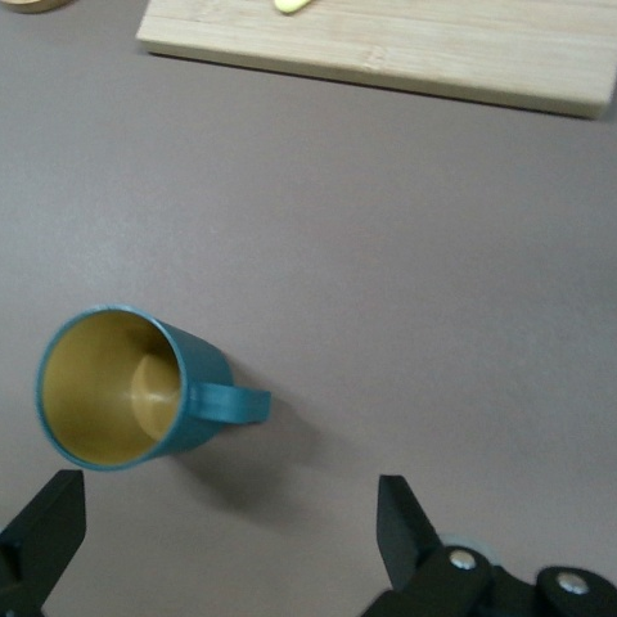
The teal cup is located 17.8 centimetres from the end effector's fingertips.
